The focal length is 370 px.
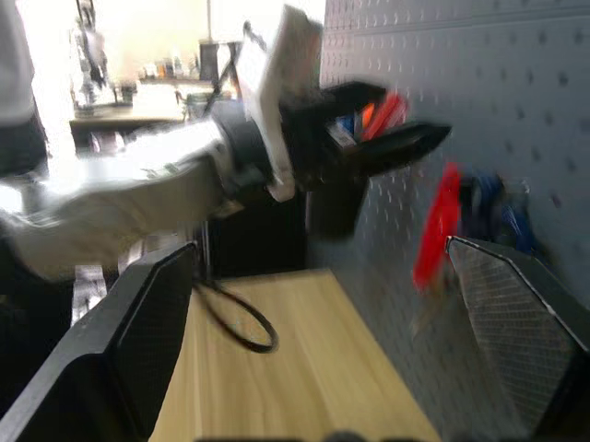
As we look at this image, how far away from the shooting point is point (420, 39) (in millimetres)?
338

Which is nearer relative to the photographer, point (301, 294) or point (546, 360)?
point (546, 360)

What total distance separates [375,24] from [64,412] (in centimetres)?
46.2

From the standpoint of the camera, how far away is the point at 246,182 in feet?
0.763

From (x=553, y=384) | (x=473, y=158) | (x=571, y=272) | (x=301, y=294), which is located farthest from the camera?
(x=301, y=294)

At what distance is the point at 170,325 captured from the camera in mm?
83

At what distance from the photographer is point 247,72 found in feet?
0.713

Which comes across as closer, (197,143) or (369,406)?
(197,143)

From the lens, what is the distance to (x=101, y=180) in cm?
20.4

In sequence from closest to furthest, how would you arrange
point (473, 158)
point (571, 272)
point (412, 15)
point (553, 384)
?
1. point (553, 384)
2. point (571, 272)
3. point (473, 158)
4. point (412, 15)

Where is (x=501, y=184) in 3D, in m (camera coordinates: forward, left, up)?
(0.257, -0.150, 0.025)

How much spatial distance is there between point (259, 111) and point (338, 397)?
0.324 meters

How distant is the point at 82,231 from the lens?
203 mm

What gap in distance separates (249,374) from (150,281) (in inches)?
15.11

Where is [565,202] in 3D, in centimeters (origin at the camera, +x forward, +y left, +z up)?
(21.8, -16.6, 1.1)

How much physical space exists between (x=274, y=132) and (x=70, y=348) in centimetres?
17.9

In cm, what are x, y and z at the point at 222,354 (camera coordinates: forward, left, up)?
(44.8, 8.5, -16.7)

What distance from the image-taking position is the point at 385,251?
43.3cm

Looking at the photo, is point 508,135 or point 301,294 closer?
point 508,135

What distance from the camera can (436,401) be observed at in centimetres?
36.1

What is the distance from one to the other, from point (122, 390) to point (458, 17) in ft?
1.113

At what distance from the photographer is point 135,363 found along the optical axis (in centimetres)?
6.8
